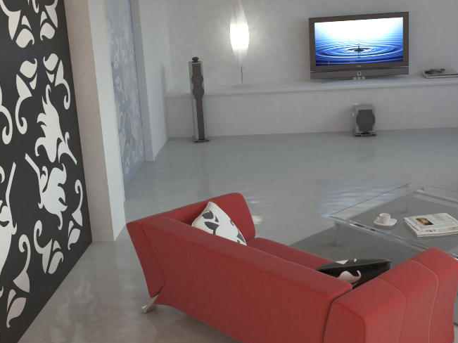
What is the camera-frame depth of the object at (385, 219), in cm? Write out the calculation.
Edge pixels: (373, 220), (396, 220)
Actual size parallel to the image plane ~ 17.3 cm
Size in pixels = 396 - 373 = 23 px
Focal length ~ 620 px
Distance from the camera = focal length * actual size / size in pixels = 620 * 17.3 / 23 = 466.3 cm
